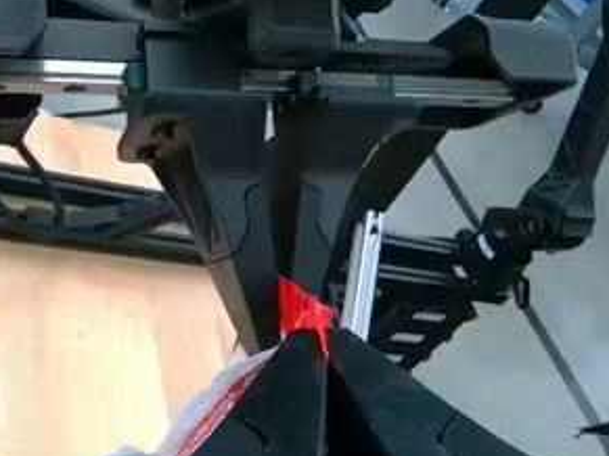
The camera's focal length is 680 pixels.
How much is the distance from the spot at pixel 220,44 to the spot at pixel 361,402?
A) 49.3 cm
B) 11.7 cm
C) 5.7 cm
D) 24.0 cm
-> B)
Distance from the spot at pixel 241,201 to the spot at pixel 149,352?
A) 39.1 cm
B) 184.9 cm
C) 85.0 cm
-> A)
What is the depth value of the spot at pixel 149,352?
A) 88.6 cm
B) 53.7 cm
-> B)
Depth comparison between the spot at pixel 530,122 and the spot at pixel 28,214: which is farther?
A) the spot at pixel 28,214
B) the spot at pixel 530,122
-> B)
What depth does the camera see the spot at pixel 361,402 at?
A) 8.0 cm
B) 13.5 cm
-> A)
